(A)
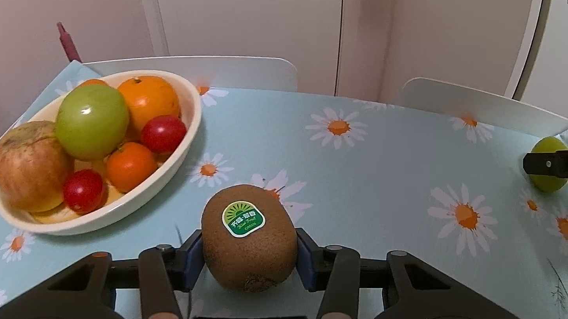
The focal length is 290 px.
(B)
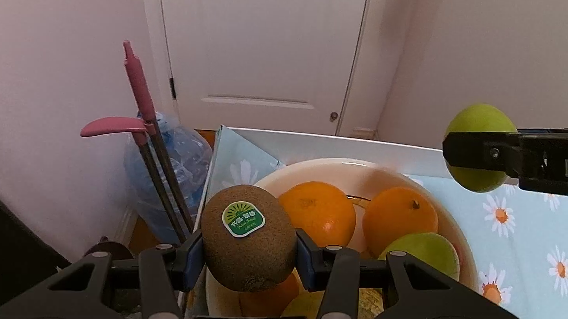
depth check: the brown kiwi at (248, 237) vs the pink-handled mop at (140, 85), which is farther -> The pink-handled mop.
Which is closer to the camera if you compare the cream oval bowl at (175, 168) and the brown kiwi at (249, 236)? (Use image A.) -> The brown kiwi.
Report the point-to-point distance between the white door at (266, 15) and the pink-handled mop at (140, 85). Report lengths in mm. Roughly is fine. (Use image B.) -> Around 828 millimetres.
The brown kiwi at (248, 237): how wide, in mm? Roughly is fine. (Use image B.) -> Around 42 millimetres.
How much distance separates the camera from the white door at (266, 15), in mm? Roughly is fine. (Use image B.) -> Around 992 millimetres.
